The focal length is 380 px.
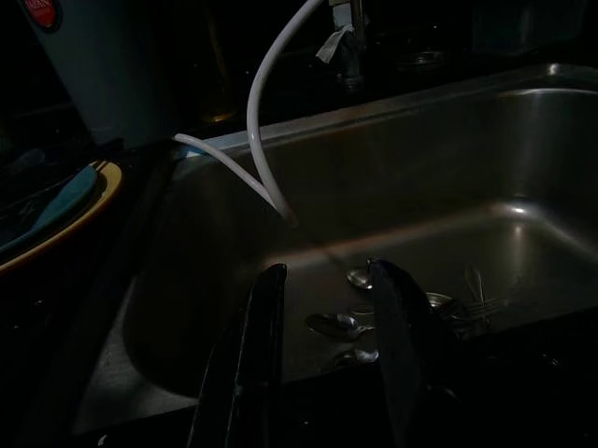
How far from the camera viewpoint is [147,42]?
1.403 feet

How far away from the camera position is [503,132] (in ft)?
1.678

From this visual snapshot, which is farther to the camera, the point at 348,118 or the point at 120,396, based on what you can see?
the point at 348,118

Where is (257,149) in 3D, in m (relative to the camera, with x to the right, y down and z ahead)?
(-0.037, -0.057, 0.335)

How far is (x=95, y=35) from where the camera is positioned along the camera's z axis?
15.37 inches

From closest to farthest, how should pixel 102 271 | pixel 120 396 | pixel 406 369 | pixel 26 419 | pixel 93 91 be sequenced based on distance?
pixel 406 369, pixel 26 419, pixel 120 396, pixel 102 271, pixel 93 91

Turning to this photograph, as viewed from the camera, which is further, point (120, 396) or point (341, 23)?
point (341, 23)

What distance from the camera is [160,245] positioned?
34.4 centimetres

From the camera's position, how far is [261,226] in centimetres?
51.8

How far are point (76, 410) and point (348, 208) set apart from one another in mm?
417

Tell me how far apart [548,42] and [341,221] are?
37.6cm

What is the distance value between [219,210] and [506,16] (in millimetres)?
458

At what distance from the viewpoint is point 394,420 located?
7.4 centimetres

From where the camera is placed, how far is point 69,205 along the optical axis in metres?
0.259

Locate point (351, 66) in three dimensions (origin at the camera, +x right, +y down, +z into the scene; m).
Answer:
(0.071, -0.201, 0.516)

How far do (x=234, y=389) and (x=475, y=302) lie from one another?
0.467m

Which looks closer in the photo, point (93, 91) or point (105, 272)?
point (105, 272)

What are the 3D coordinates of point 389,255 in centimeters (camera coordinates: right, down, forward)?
(13.0, 5.9, 54.9)

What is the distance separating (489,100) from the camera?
0.497m

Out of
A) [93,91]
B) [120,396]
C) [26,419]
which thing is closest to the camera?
[26,419]

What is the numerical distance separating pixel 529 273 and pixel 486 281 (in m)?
0.053

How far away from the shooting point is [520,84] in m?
0.498

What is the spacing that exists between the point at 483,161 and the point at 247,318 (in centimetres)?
53.8
